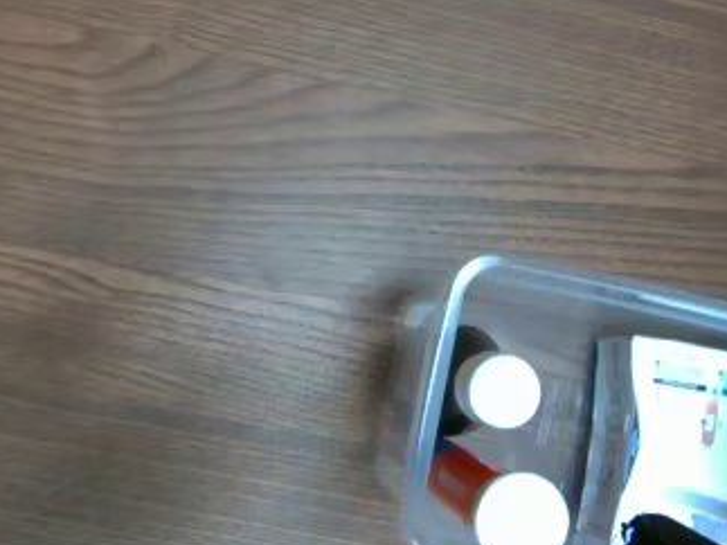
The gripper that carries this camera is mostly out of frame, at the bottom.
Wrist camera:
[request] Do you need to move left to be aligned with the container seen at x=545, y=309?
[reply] No.
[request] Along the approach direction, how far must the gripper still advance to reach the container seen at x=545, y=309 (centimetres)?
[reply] About 29.2 centimetres.
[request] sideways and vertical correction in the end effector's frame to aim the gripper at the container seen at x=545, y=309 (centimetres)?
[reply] 15.7 centimetres right; 12.3 centimetres down.
